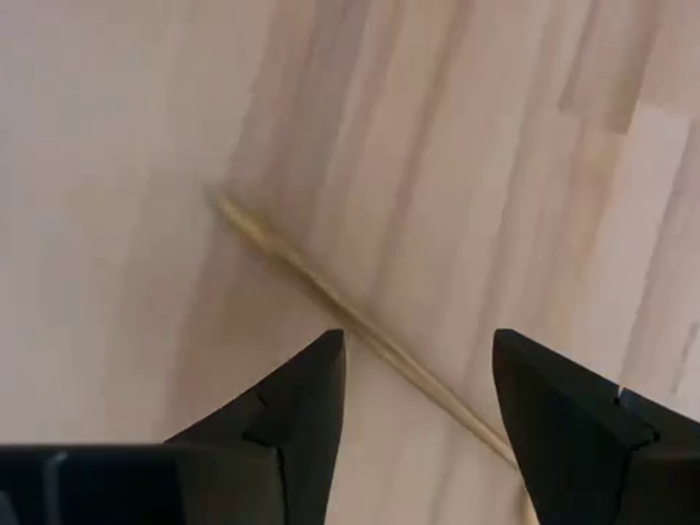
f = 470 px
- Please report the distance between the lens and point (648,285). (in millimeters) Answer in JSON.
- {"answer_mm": 165}
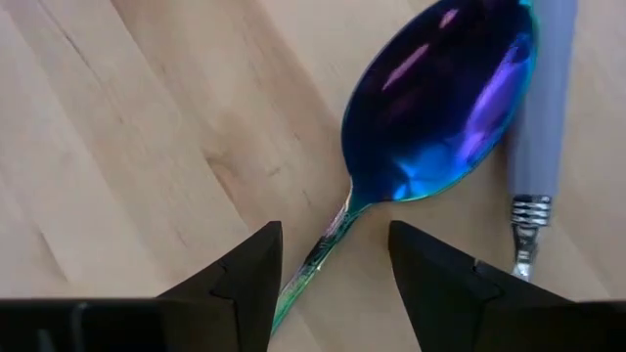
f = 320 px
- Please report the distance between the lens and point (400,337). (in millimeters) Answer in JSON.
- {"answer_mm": 113}
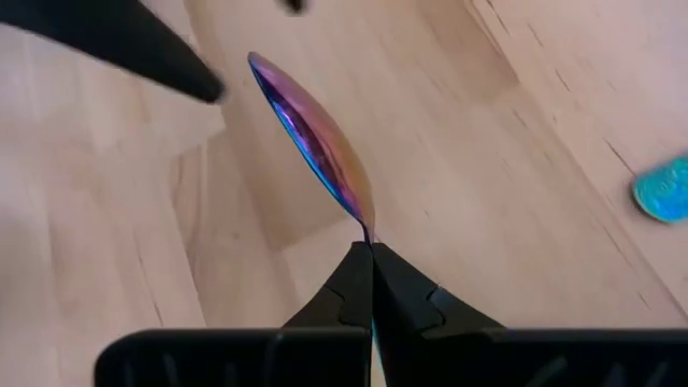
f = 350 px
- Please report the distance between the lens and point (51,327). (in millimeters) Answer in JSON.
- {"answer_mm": 202}
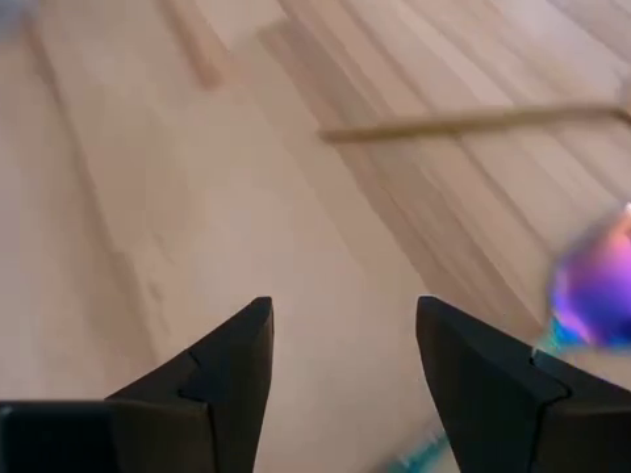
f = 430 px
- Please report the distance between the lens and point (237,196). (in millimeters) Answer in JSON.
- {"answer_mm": 202}
